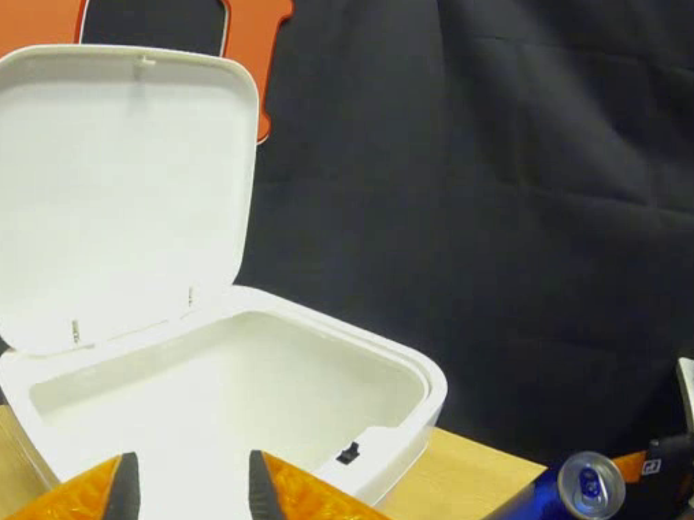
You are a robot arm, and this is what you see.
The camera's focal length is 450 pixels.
the camera and the black cloth wall at 545,181 less than 50 cm apart? Answer yes or no.

No

In the actual world, the surface at 471,59 is how far from the black cloth wall at 545,181? [cm]

31.2 cm

Need depth of the surface at 71,240 from the camera. [cm]

20.5 cm

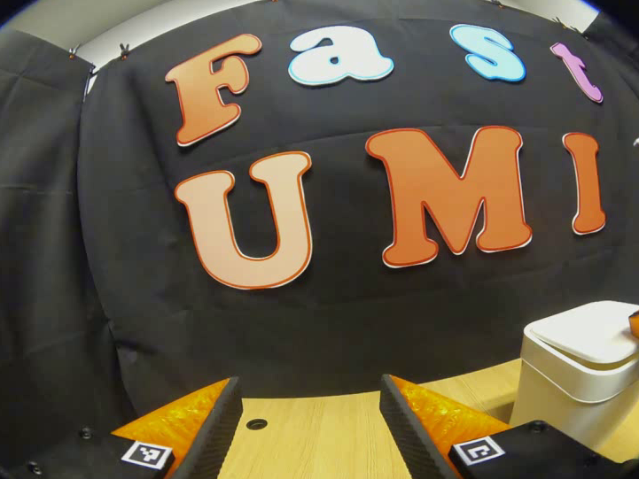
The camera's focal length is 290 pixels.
the camera and the surface at 319,242 less than 130 cm apart? Answer yes or no.

Yes

In the actual world, the surface at 319,242 is how far from the surface at 245,148? [cm]

27.2 cm

Need depth of the surface at 221,337 from the camera. [cm]

57.3 cm

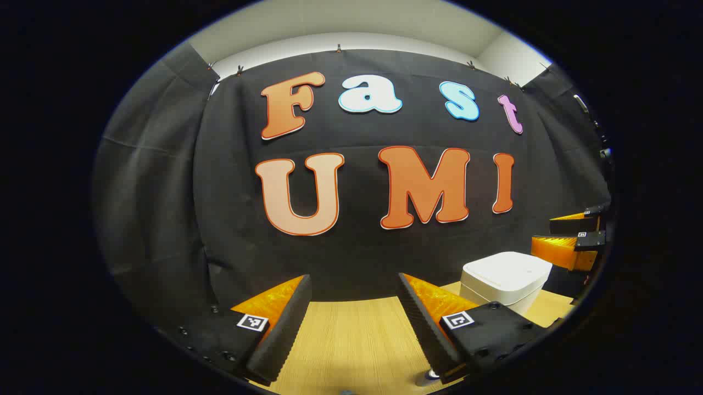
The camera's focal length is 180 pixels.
the camera and the surface at 330,115 less than 100 cm apart? Answer yes or no.

Yes

In the actual world, the surface at 265,264 is how far from the surface at 307,317? [cm]

26.6 cm

Need depth of the surface at 307,317 from the camera. [cm]

47.5 cm

